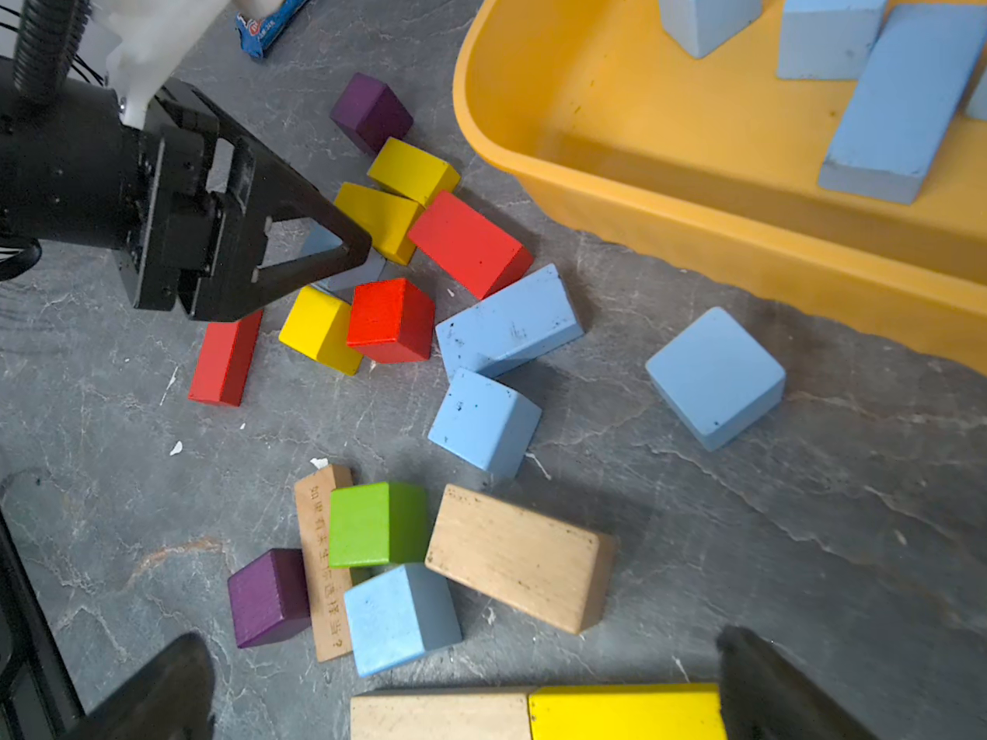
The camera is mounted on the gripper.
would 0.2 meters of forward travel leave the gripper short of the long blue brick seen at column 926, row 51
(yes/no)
No.

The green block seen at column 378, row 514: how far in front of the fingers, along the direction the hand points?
0.096 meters.

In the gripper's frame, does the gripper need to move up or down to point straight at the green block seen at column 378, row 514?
Down.

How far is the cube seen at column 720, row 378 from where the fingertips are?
0.114 meters.

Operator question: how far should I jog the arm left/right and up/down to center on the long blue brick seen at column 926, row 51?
0.151 meters to the right, 0.096 meters up.

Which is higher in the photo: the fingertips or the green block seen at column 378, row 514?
The green block seen at column 378, row 514.

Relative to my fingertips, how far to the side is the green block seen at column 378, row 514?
0.035 meters to the left.

